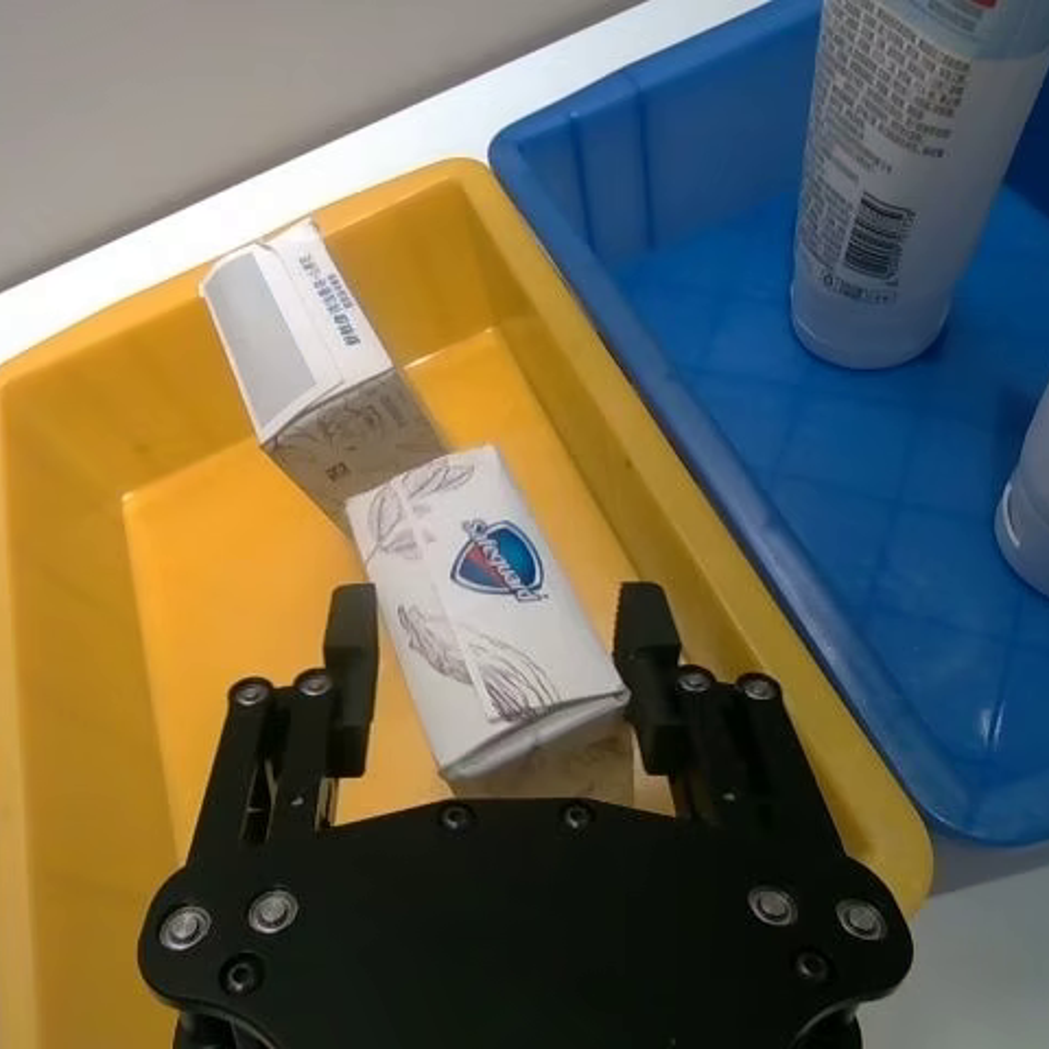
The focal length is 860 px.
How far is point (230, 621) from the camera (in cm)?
29.1
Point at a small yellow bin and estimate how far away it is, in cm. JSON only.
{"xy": [156, 567], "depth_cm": 30.9}
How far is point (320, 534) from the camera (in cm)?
29.8
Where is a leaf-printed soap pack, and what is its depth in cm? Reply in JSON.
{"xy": [505, 665], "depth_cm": 14.8}
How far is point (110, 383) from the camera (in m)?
0.290
